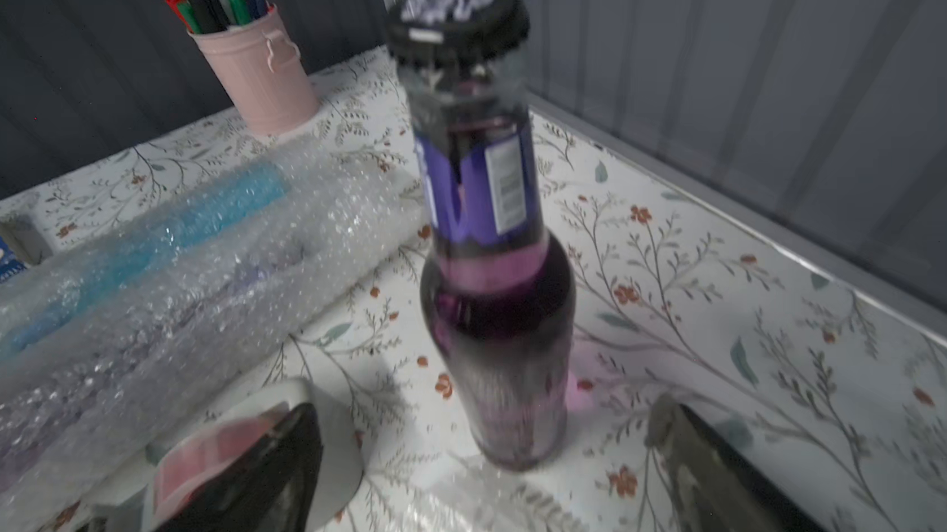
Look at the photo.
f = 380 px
Question: How far is the bubble wrap at column 149, row 347 from the end effector fingertips, in cm?
Answer: Approximately 22.6cm.

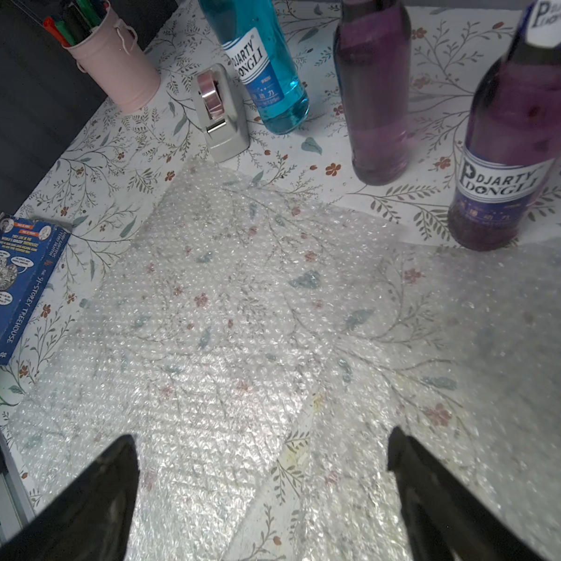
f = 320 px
Question: How far is the bottle at column 243, row 22 from the end effector fingertips, in cm?
Answer: Approximately 28.3cm.

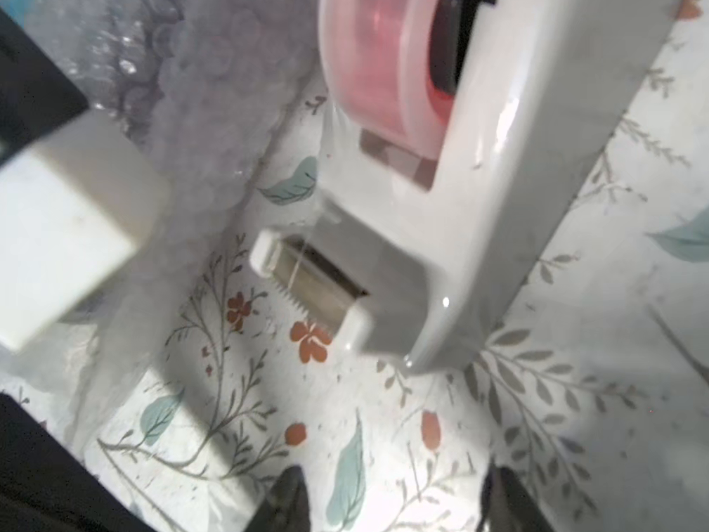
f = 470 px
Question: How far is the bubble wrap at column 172, row 8 from the end effector fingertips, in cm?
Answer: Approximately 12.3cm.

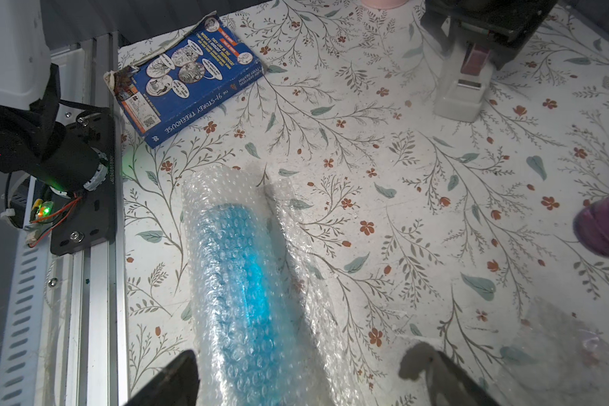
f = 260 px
Question: How far is the bubble wrap at column 281, row 396 from the end effector fingertips, in cm?
Answer: Approximately 13.2cm.

